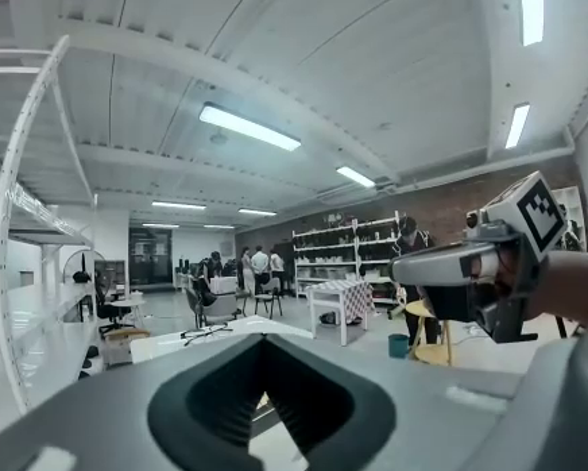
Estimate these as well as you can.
**Question:** How far back is the point at (399, 340) relative to the point at (225, 47), as seen by the camera, in m?
**Answer:** 0.76 m.

**Question:** Guess how far the point at (438, 157) is from the lens. [m]
**Answer:** 3.54 m.

**Question:** Check: the point at (158, 315) nearer than 5 m to camera? Answer yes or no.
**Answer:** Yes.

**Question:** How far off is the point at (383, 116) from whoever took this picture, in m?
**Answer:** 2.36 m.

